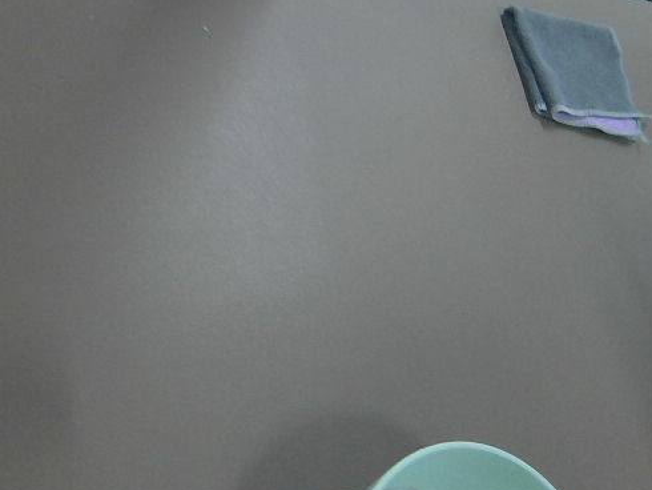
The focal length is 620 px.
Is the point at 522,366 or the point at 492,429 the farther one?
the point at 522,366

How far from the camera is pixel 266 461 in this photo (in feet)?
0.977

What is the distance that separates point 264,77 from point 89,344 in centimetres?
21.2

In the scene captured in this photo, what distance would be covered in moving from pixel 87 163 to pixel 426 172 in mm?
224

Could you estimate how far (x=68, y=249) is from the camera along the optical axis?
30.4cm

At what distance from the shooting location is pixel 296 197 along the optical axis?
37.7cm

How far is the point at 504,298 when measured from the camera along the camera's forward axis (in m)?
0.411

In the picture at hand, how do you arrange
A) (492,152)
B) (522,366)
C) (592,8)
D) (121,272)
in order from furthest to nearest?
(592,8)
(492,152)
(522,366)
(121,272)

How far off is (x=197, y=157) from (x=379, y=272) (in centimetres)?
12.9

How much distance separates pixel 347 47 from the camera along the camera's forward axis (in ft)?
1.508

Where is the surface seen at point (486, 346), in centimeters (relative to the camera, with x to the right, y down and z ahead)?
(9.9, 6.3, 38.6)

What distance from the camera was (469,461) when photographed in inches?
11.27

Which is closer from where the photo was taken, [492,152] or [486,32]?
[492,152]

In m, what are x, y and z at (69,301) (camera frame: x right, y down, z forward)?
(-0.123, 0.027, 0.292)

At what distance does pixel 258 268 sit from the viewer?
1.129 feet

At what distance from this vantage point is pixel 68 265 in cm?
30.0

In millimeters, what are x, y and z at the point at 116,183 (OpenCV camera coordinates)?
(-113, -34, 331)

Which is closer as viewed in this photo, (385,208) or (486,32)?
(385,208)

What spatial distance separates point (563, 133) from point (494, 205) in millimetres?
124

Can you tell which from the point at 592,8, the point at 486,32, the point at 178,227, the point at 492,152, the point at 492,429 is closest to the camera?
the point at 178,227

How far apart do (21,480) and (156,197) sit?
0.155m

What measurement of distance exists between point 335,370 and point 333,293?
1.80 inches

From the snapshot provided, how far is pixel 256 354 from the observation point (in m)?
0.320
